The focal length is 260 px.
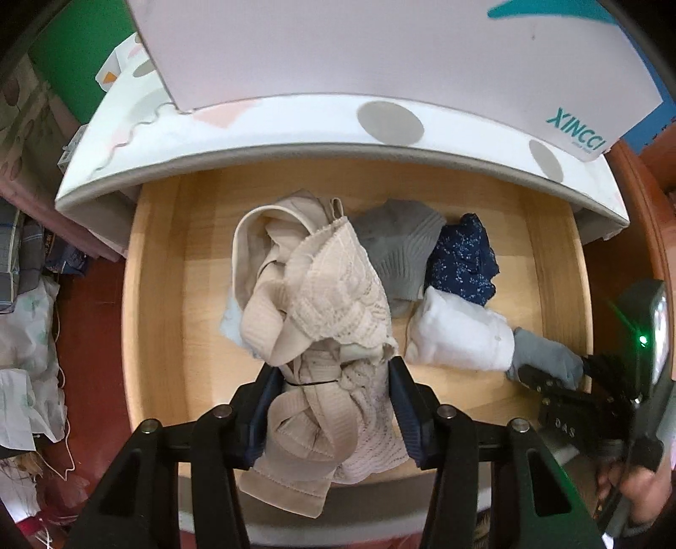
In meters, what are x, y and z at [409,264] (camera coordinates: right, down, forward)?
(0.059, -0.021, 0.199)

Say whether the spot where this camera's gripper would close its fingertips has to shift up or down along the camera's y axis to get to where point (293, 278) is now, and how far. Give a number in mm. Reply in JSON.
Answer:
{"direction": "up", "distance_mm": 39}

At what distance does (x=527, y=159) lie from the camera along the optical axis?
10.7cm

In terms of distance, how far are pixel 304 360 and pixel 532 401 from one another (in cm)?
30.2

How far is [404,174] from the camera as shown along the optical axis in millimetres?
259

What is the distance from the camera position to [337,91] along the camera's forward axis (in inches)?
3.94

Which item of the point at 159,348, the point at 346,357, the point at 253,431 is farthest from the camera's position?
the point at 159,348

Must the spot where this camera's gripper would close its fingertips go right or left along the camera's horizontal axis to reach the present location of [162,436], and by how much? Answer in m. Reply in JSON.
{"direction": "left", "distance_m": 0.056}

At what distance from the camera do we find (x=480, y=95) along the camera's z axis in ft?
0.299

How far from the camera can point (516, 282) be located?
0.247 meters

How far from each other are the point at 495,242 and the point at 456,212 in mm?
59

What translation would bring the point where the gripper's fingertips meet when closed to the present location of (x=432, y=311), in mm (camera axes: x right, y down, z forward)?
(72, -19, 50)

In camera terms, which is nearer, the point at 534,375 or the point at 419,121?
the point at 419,121

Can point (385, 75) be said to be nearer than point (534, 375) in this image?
Yes

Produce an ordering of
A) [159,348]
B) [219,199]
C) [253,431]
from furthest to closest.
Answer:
[219,199] → [159,348] → [253,431]

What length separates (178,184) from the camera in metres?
0.200

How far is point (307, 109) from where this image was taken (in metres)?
0.099

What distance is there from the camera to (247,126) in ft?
0.313

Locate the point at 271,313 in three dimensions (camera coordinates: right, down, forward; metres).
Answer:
(-0.021, 0.008, 0.086)

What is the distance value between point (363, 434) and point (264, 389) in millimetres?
47

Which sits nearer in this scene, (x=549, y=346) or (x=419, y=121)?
(x=419, y=121)

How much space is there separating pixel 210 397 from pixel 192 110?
22.6 cm

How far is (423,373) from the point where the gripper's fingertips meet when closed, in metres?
0.135

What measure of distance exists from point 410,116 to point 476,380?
0.792 feet

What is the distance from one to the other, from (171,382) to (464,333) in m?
0.240

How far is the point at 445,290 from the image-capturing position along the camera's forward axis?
204 mm

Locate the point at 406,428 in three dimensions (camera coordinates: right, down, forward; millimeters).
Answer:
(26, 50, 82)
